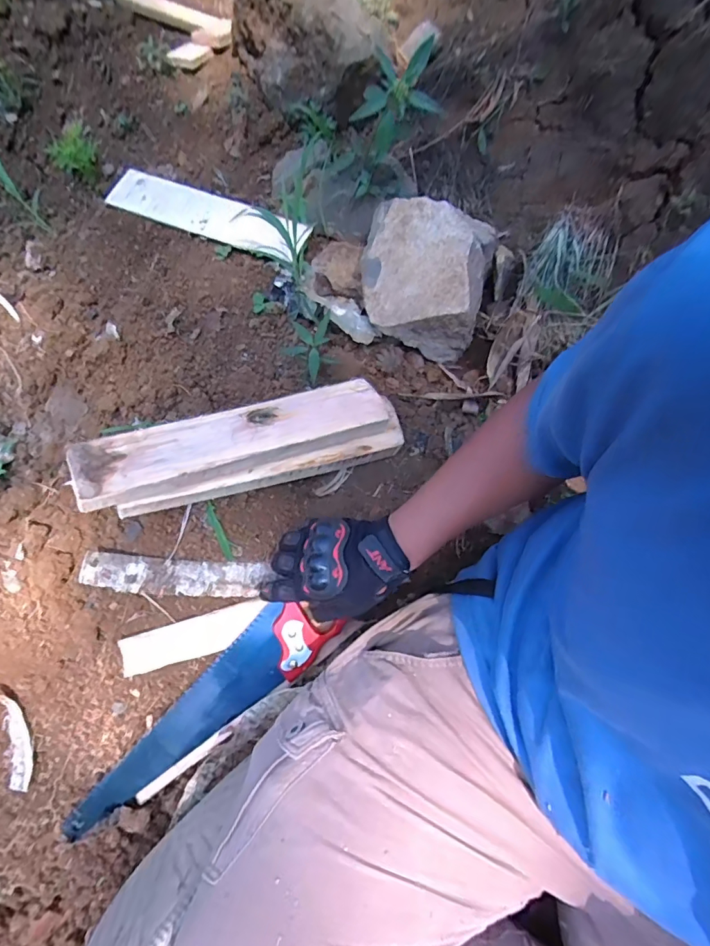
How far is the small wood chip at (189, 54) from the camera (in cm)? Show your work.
Edge pixels: (166, 55), (212, 55)
True span ≈ 10.3 cm
Apparent span = 212 − 166 = 46 px
Focal length ≈ 450 px
Distance = focal length × true span ÷ apparent span = 450 × 10.3 ÷ 46 = 100.8 cm
